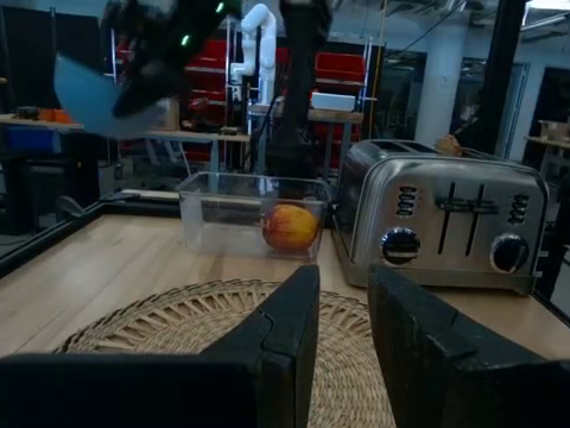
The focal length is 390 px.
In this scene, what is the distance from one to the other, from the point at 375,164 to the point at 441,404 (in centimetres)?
46.7

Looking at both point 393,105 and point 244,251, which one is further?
point 393,105

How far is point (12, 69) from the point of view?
421.8cm

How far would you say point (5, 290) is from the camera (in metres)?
0.483

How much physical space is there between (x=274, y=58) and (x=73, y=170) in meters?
1.635

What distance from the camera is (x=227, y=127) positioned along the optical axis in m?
3.106

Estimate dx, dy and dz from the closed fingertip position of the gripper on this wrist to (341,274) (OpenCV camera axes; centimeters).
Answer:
(6.7, 7.1, 46.8)

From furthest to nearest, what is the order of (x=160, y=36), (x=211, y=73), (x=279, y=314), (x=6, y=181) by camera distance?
(x=211, y=73)
(x=6, y=181)
(x=160, y=36)
(x=279, y=314)

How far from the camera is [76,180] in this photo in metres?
2.903

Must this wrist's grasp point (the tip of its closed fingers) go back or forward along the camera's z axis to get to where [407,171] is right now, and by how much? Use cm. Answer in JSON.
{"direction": "forward", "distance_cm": 37.6}

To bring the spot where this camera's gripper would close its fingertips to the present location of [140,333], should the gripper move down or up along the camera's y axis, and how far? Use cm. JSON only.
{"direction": "down", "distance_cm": 10.4}

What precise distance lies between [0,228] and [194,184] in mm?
2891

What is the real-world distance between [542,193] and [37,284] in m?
0.661

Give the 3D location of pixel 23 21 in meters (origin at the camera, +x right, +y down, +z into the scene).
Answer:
(-2.702, -1.986, 4.187)

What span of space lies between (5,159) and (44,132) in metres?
0.362

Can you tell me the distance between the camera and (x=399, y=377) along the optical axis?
0.079m

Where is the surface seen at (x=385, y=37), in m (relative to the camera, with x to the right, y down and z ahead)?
(1.288, -2.257, 4.836)

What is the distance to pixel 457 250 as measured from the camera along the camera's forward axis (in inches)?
20.05

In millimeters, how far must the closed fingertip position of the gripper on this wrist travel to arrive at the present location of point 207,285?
416

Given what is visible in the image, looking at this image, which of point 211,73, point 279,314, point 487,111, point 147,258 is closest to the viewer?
point 279,314

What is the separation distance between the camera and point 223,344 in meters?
0.064

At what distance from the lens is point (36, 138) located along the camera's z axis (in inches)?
120.37

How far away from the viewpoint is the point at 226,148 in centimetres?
300.9

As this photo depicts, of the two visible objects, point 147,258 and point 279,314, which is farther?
point 147,258

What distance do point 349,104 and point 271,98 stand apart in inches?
22.35

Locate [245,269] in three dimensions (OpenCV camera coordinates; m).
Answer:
(-0.057, 0.081, 0.573)

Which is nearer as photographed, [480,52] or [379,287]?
[379,287]
